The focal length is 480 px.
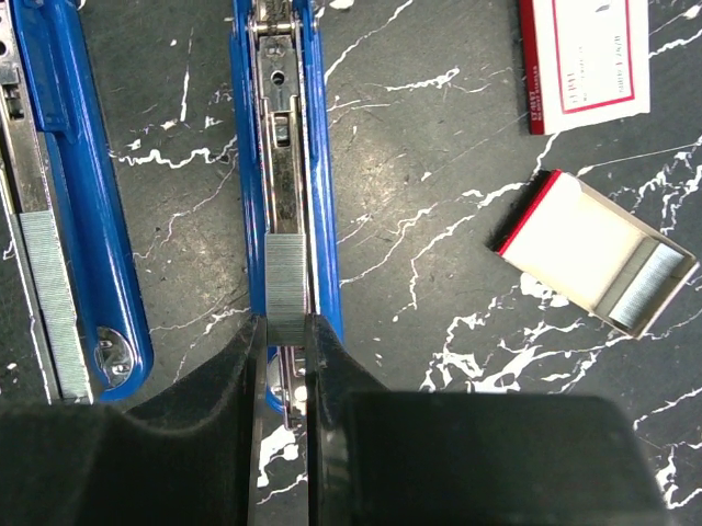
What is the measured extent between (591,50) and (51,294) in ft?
0.67

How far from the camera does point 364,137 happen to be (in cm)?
18.0

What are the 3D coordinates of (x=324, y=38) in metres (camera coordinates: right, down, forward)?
(-0.010, -0.080, 0.170)

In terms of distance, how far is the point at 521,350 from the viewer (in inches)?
8.30

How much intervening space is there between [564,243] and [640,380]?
7.8 centimetres

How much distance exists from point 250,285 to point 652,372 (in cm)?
18.2

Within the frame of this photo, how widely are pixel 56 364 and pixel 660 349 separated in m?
0.24

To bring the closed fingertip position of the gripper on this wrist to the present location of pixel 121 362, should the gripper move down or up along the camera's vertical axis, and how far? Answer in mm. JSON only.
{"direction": "down", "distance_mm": 20}

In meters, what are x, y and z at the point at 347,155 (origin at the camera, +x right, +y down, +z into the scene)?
(-0.002, -0.041, 0.181)

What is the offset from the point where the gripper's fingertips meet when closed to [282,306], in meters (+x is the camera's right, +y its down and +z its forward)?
(-0.001, -0.006, 0.000)

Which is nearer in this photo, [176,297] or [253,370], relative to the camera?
[253,370]

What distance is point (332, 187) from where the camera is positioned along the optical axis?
0.18 meters

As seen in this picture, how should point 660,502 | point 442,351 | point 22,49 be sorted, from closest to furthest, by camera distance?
point 660,502
point 22,49
point 442,351

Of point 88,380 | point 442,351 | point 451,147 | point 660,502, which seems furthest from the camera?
point 442,351

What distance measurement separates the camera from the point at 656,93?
190mm

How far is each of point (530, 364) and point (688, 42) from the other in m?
0.14

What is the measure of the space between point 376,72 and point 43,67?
0.11 m

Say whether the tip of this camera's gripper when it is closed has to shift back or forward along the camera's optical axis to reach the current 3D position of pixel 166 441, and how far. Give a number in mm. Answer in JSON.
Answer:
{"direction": "back", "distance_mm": 105}

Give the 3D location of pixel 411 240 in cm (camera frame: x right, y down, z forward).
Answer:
(2.4, -0.9, 19.3)

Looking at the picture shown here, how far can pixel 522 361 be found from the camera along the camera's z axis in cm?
21.2

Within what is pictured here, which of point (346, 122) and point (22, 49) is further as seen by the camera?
point (346, 122)

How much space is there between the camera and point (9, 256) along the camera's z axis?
0.571ft

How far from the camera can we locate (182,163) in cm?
17.4

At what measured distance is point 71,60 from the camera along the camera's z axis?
153 millimetres

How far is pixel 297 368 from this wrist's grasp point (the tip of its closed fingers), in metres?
0.02

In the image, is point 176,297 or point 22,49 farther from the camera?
point 176,297

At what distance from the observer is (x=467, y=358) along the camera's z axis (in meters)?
0.21
